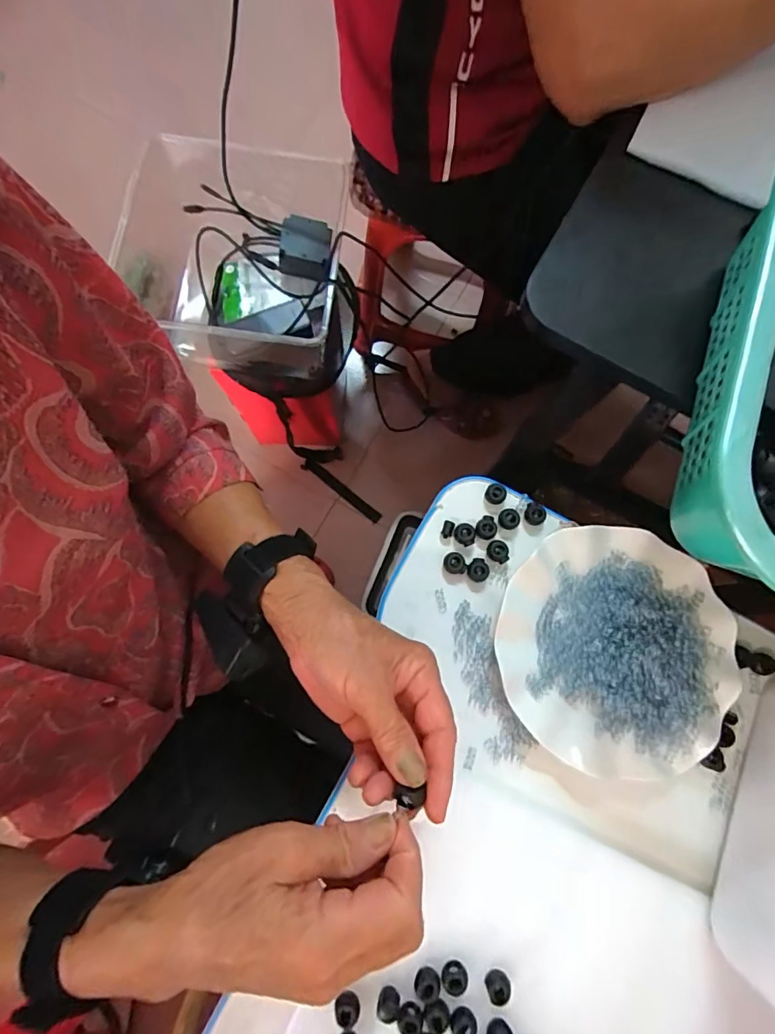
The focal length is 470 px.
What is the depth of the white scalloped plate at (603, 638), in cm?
36.6
